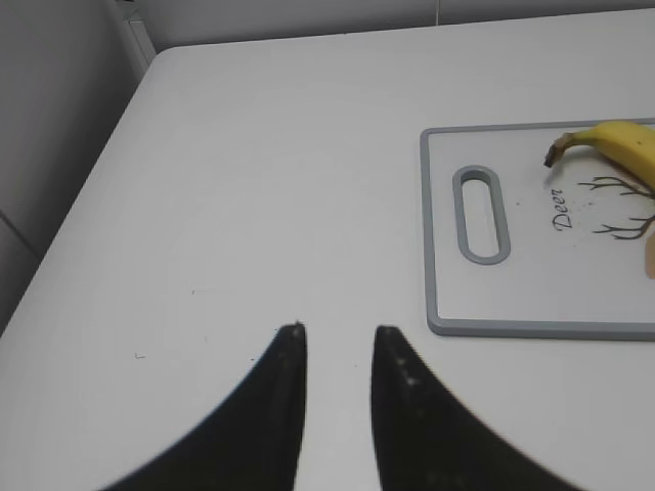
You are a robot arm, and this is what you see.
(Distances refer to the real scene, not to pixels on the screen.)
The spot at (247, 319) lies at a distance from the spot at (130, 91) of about 0.498 m.
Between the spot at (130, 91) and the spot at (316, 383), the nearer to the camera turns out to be the spot at (316, 383).
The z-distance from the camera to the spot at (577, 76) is 0.544 m.
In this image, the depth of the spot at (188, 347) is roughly 0.394 m.
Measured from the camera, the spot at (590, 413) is 0.321 m away.
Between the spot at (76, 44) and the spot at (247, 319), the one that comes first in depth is the spot at (247, 319).
